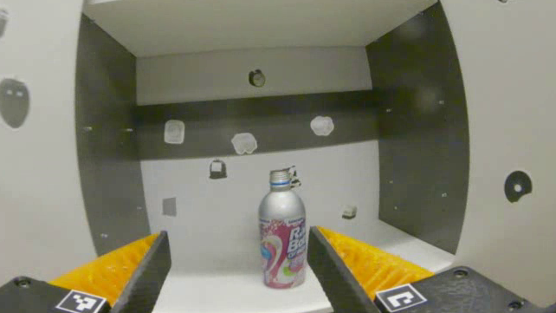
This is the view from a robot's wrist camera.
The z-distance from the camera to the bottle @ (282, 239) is 337 mm.
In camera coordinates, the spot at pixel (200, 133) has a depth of 489 mm.
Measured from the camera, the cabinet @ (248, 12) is 326 mm away.
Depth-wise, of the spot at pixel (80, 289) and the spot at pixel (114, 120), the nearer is the spot at pixel (80, 289).
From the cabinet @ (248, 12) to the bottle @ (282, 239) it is 342 mm.
